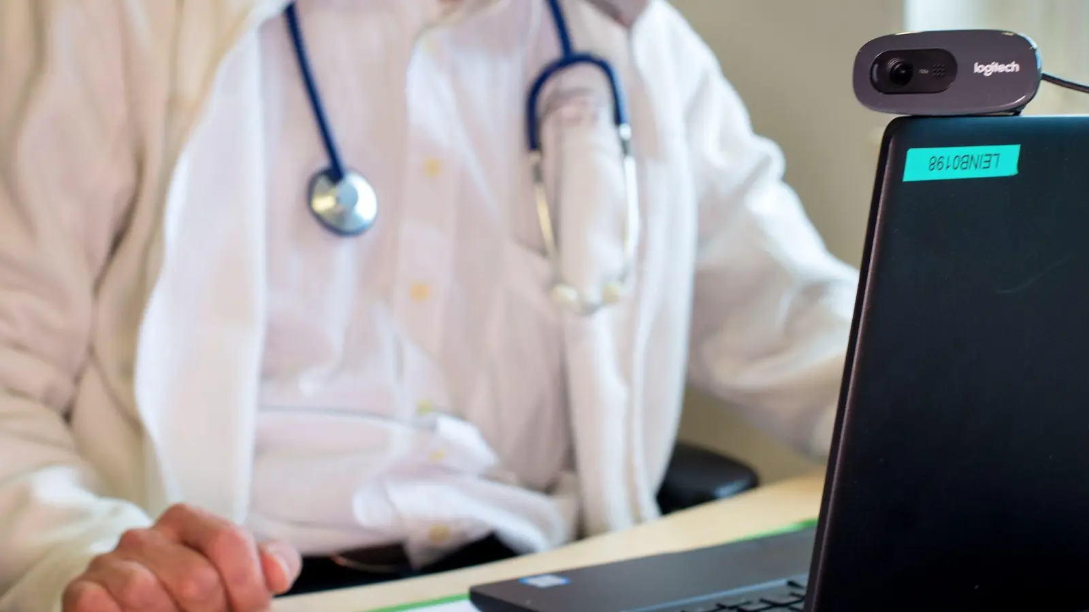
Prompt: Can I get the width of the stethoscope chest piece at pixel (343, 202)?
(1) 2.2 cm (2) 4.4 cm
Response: 2

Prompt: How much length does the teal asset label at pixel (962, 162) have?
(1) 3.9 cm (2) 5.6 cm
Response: 1

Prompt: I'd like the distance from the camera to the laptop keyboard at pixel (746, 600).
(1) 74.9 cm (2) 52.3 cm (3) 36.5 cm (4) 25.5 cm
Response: 1

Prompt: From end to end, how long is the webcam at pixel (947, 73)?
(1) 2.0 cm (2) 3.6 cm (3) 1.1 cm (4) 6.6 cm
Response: 4

